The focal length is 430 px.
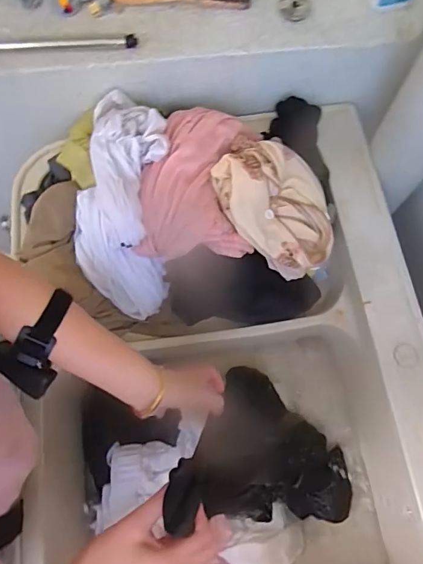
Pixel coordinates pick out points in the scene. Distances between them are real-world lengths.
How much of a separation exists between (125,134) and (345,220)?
0.367 meters

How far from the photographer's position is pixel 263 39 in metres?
0.606

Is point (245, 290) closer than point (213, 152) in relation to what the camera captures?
No

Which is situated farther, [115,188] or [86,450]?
[86,450]

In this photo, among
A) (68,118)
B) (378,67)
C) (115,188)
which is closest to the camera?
(115,188)

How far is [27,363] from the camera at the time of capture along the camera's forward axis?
0.457 m

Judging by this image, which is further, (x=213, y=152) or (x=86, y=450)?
(x=86, y=450)

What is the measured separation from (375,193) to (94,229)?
449 millimetres

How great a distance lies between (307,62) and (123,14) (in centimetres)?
28.7

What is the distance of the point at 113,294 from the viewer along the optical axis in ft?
2.140

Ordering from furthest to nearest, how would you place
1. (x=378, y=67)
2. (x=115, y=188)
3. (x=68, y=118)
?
(x=68, y=118) > (x=378, y=67) > (x=115, y=188)

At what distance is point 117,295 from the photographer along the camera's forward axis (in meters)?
0.651

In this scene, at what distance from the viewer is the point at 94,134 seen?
620 mm

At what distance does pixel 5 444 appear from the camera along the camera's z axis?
0.449 meters

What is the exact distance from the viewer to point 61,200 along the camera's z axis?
0.630m

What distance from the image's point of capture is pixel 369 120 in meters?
0.775

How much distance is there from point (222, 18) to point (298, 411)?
65.1cm

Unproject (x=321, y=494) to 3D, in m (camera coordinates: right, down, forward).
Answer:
(0.179, 0.342, 0.713)

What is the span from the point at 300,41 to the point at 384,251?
1.121 ft

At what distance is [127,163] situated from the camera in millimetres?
603

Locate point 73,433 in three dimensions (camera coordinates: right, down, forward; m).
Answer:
(-0.228, 0.250, 0.733)

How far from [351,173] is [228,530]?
0.596m

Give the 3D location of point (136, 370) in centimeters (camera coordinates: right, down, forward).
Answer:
(-8.0, 9.4, 46.9)
